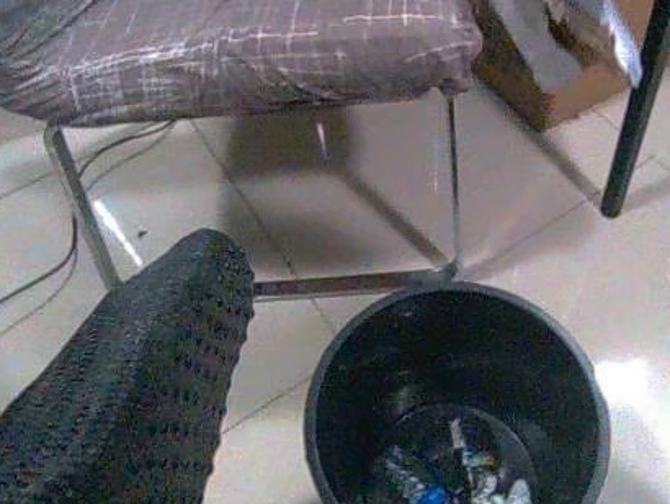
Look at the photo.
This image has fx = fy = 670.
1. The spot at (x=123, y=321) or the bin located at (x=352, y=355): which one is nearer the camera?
the spot at (x=123, y=321)
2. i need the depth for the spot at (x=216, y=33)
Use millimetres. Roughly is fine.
588 mm
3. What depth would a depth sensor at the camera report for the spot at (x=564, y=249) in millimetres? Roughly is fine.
889 mm
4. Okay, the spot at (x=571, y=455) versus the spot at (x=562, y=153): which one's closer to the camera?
the spot at (x=571, y=455)
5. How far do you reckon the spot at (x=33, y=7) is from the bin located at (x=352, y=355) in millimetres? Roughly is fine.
430 mm
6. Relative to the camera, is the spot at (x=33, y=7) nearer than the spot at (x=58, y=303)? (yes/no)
yes
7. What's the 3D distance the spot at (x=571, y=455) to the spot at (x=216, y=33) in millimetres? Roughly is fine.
501 mm
